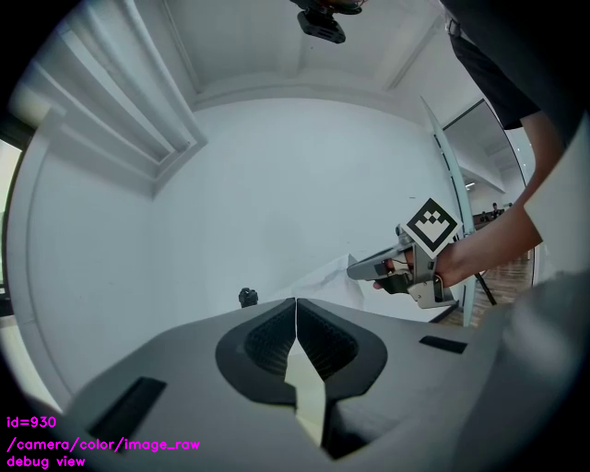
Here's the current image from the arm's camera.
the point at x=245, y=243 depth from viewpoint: 93.0 cm
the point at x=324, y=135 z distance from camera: 103.8 cm
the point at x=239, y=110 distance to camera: 101.8 cm
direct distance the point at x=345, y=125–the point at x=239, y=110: 102.1 cm
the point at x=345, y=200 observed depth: 100.2 cm
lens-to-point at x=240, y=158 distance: 97.8 cm
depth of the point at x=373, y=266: 20.8 cm
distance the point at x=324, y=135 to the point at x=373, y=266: 123.9 cm
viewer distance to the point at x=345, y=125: 106.3 cm
